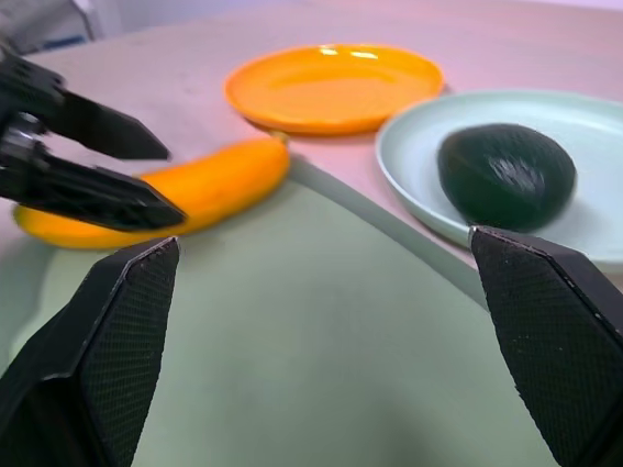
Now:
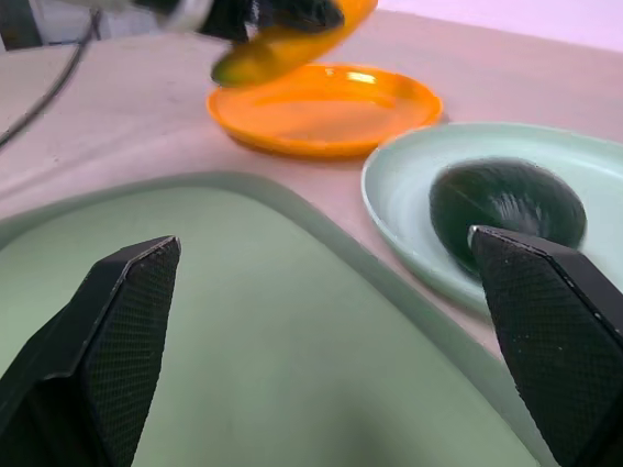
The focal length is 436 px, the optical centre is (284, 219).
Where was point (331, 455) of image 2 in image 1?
[373, 378]
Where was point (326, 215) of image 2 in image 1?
[346, 185]
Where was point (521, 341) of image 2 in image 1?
on the gripper
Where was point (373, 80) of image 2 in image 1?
[375, 57]
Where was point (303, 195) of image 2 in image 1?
[323, 169]
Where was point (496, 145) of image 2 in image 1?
[497, 110]
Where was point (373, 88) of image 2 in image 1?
[377, 64]
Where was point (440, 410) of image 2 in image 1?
[461, 338]
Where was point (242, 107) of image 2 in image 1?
[254, 92]
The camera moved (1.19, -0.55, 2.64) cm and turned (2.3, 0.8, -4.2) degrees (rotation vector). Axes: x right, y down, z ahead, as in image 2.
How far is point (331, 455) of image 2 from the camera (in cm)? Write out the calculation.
Same point in image 1: (373, 378)
Lens distortion: small
Corrected for the turn = (373, 378) rotated by (-2.3, -0.8, 4.2) degrees = (355, 404)
Disparity in y = 404 − 455 = -51 px
Pixels from centre = 404 − 219 = 185 px
Depth = (focal length × move down − pixels from centre × move ahead) / disparity = (436 × (-0.55) − 185 × 2.64) / (-51) = (-239.8 − 488.4) / (-51) = -728.2 / (-51) = 14.3 cm
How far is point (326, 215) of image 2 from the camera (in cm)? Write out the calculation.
Same point in image 1: (346, 185)
Lens distortion: small
Corrected for the turn = (346, 185) rotated by (-2.3, -0.8, 4.2) degrees = (341, 207)
Disparity in x = 341 − 326 = 15 px
Pixels from centre = 341 − 284 = 57 px
Depth = (focal length × move right − pixels from centre × move ahead) / disparity = (436 × 1.19 − 57 × 2.64) / 15 = (518.84 − 150.48) / 15 = 368.36 / 15 = 24.6 cm
